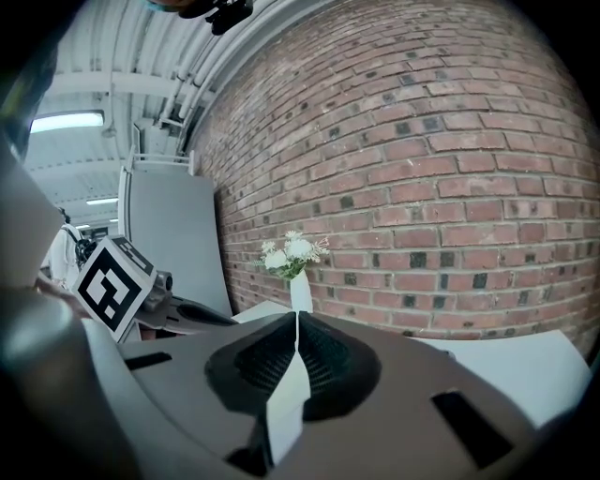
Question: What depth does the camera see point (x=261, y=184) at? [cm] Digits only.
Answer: 60.3

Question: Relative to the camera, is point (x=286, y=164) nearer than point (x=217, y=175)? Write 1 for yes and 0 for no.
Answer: 1

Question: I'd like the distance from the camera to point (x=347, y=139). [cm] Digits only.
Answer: 35.7

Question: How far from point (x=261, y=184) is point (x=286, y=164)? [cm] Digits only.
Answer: 16.2

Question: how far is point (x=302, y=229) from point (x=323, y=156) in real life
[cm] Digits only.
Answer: 25.8

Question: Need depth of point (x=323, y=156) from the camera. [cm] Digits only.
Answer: 41.1

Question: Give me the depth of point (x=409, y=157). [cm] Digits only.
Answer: 27.1

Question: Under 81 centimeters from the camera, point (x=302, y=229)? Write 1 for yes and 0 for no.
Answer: 1

